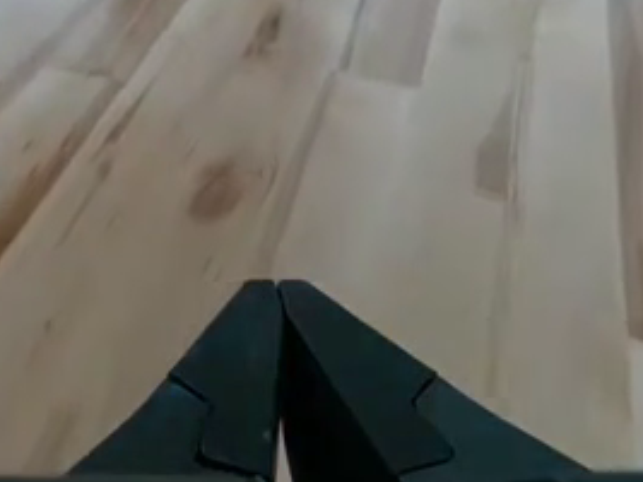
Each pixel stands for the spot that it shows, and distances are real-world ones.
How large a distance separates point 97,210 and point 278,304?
0.719ft

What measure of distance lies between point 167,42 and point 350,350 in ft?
1.081

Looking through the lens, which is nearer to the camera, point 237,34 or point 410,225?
point 410,225

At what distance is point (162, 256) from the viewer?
11.30 inches

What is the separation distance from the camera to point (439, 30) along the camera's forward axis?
0.414 metres

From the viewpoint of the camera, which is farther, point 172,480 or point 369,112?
point 369,112

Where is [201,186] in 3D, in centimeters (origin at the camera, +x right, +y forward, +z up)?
(-5.0, 31.5, 2.2)

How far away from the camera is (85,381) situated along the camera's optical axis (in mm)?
247

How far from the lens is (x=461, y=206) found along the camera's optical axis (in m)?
0.324

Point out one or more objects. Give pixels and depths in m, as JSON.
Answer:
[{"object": "tabletop", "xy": [273, 237], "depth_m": 0.300}]

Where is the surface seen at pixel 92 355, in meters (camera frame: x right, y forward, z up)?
(-0.076, 0.255, -0.038)

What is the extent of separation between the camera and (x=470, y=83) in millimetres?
383

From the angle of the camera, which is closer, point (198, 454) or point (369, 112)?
point (198, 454)

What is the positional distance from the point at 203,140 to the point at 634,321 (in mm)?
179

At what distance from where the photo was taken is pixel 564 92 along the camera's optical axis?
1.266ft

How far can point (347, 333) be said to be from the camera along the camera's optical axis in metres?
0.089

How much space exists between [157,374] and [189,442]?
197mm

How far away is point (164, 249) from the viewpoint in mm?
290
